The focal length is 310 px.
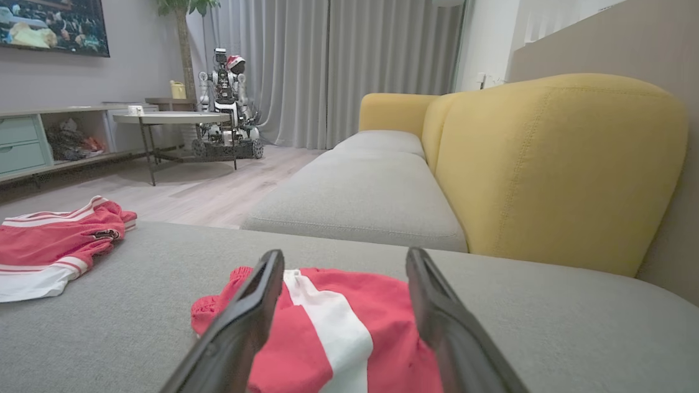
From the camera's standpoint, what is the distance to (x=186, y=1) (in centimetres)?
313.0

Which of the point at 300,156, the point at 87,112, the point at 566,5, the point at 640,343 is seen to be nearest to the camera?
the point at 640,343

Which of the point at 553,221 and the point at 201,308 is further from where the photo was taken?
the point at 553,221

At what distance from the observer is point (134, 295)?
0.36m

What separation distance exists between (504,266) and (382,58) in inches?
137.29

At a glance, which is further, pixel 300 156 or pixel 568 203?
pixel 300 156

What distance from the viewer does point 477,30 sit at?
250.4 cm

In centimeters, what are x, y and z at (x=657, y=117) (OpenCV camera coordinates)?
(49.3, -12.7, 49.7)

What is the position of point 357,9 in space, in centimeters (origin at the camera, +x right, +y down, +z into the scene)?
(9.4, -205.2, 343.8)

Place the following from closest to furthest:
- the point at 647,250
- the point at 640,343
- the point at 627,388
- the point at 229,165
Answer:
the point at 627,388, the point at 640,343, the point at 647,250, the point at 229,165

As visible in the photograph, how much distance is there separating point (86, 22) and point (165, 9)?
933 millimetres

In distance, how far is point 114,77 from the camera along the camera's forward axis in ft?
8.49

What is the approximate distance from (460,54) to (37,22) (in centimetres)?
342.3

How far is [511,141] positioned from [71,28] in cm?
305.3

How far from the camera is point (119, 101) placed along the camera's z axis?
2648 millimetres

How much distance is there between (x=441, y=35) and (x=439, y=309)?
3.86 m

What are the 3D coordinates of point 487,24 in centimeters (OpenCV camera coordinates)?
(95.7, -118.8, 218.5)

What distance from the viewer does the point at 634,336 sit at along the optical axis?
0.34 meters

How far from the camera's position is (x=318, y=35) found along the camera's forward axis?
3583 millimetres

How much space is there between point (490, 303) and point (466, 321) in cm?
35.7

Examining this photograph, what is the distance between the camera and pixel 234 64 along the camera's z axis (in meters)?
3.10

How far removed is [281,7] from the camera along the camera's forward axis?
11.685 ft

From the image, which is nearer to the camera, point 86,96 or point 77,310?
point 77,310
